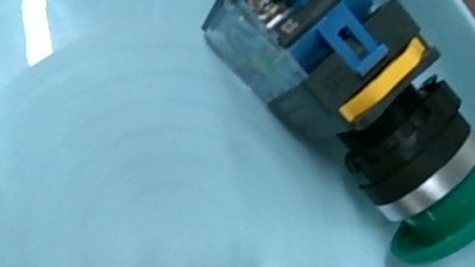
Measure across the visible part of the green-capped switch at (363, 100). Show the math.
True size: about 3.2 cm
Endpoints: (322, 137), (429, 43)
Size in pixels = sqrt((429 - 322)^2 + (137 - 43)^2) = 142 px
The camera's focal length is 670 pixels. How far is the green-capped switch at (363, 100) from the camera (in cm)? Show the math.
Distance = focal length * true size / size in pixels = 670 * 3.2 / 142 = 15.1 cm
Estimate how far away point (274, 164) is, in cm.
17.4
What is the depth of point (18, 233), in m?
0.163
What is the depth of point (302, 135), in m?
0.173
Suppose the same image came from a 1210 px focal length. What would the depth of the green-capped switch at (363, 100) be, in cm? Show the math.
Distance = focal length * true size / size in pixels = 1210 * 3.2 / 142 = 27.3 cm
